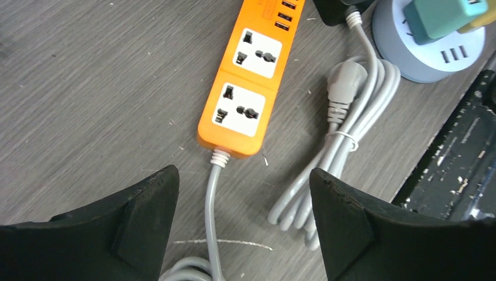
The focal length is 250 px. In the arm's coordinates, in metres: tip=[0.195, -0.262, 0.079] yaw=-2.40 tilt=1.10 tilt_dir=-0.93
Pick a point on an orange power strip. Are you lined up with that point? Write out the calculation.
Orange power strip: pixel (233, 124)
Spot straight below the gripper: (229, 179)
Error right in the image ≈ -0.002 m
Error up in the image ≈ 0.039 m
Image right, in the arm's axes = (cos(yaw), sin(yaw)) = (cos(-2.40), sin(-2.40)) = (-0.737, -0.675)
Image up, in the arm's axes = (-sin(yaw), cos(yaw)) = (0.675, -0.737)
Move = error right × image right + error up × image up = -0.002 × (-0.737, -0.675) + 0.039 × (0.675, -0.737) = (0.028, -0.027) m
Goal = tip + move = (0.195, -0.262) + (0.028, -0.027) = (0.223, -0.289) m
Distance to move = √(0.028² + (-0.027)²) = 0.039 m
Lined up (within 0.02 m)? 0.039 ≥ 0.02, so no
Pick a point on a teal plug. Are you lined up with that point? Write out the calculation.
Teal plug: pixel (436, 17)
Spot straight below the gripper: (229, 179)
Error right in the image ≈ 0.165 m
Error up in the image ≈ 0.133 m
Image right, in the arm's axes = (cos(yaw), sin(yaw)) = (cos(-2.40), sin(-2.40)) = (-0.737, -0.675)
Image up, in the arm's axes = (-sin(yaw), cos(yaw)) = (0.675, -0.737)
Move = error right × image right + error up × image up = 0.165 × (-0.737, -0.675) + 0.133 × (0.675, -0.737) = (-0.032, -0.209) m
Goal = tip + move = (0.195, -0.262) + (-0.032, -0.209) = (0.163, -0.471) m
Distance to move = √((-0.032)² + (-0.209)²) = 0.211 m
Lined up (within 0.02 m)? 0.211 ≥ 0.02, so no
